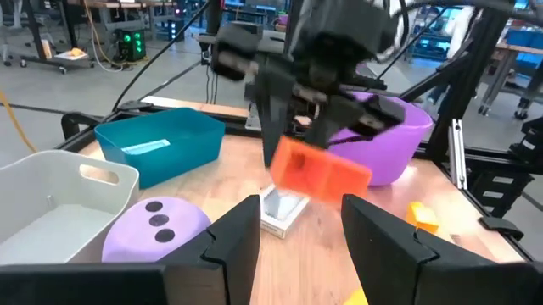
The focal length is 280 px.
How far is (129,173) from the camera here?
1.071ft

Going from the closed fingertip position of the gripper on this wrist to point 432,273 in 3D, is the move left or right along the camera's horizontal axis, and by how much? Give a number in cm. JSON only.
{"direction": "right", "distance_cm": 2.1}

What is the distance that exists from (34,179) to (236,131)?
1.210 ft

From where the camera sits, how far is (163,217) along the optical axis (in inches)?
10.38

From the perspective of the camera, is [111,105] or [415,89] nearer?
[415,89]

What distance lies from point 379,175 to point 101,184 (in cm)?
42.1

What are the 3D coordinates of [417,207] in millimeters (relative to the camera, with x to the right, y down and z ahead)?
(218, 78, 414)

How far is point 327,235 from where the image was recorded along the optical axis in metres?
0.38

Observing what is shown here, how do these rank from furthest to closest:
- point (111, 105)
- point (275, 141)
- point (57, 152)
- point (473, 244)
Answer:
point (111, 105) > point (473, 244) > point (57, 152) > point (275, 141)

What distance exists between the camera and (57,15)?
3639 millimetres

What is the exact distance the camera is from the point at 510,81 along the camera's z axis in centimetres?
377.0

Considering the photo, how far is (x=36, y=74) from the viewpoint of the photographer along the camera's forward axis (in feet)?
11.03

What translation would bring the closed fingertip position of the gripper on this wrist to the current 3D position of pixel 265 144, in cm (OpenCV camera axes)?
(-1.7, -2.8, 11.9)

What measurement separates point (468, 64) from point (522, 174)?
1.037 ft

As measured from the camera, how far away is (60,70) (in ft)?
11.77

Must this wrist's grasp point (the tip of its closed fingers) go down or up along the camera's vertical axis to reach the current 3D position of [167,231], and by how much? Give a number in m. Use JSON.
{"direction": "down", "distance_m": 0.050}

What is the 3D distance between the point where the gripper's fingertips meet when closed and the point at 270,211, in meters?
0.28

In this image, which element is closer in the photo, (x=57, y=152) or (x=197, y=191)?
(x=57, y=152)

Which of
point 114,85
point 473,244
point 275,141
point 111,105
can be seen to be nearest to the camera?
point 275,141

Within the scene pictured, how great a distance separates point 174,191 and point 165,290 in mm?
418

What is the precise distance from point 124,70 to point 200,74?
1.10 m

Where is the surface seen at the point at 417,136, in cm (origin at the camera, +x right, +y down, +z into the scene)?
(22.5, -2.9, 43.0)

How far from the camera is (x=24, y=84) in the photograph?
306.5 cm

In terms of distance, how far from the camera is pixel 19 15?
347.7 centimetres

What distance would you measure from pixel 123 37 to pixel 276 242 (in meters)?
4.84

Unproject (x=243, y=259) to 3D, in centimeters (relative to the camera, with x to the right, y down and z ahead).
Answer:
(-0.8, 2.8, 7.4)
